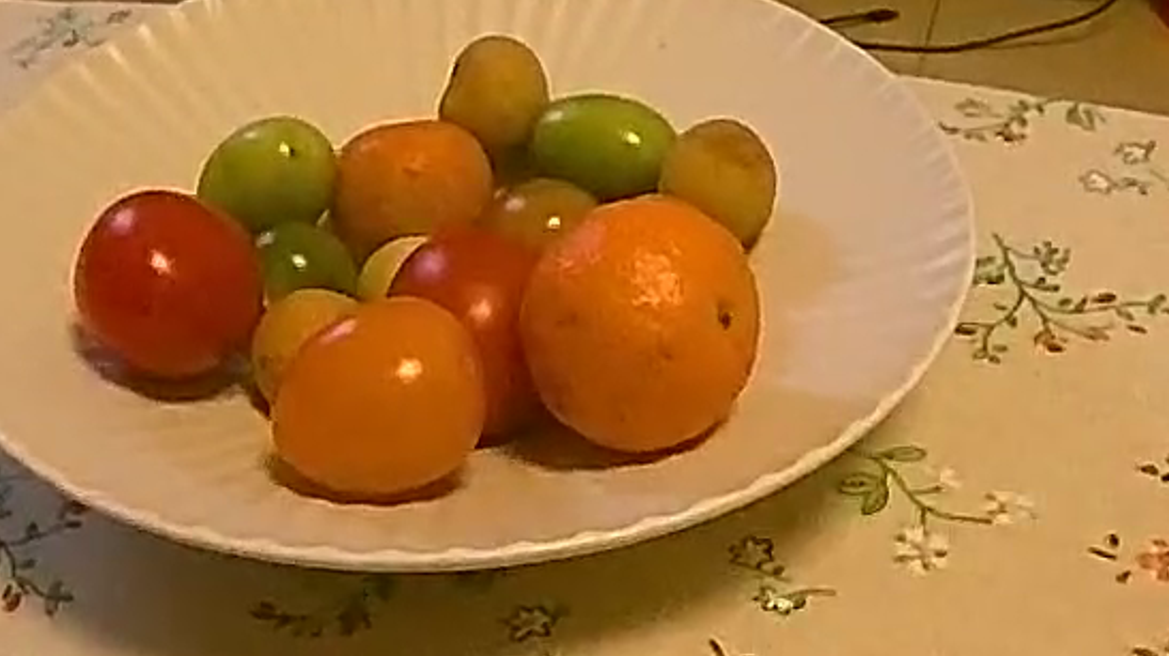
vertically in the picture, does the white plate located at (x=340, y=43) go down or up to reach the orange located at (x=637, y=304)?
Answer:
down
What horizontal direction, left or right, takes the orange located at (x=637, y=304) to the red tomato-like fruit located at (x=161, y=276) in this picture?
Answer:
left
what's the camera-frame offset from the red tomato-like fruit located at (x=161, y=276) to the white plate located at (x=340, y=43) (left/right, up/down, forward/back)? In millimetres, please.
Answer:
6 mm to the right, then 69 mm up, then 92 mm forward
Is the orange located at (x=637, y=304) wider than a width of 60 mm? (yes/no)
Answer:
no
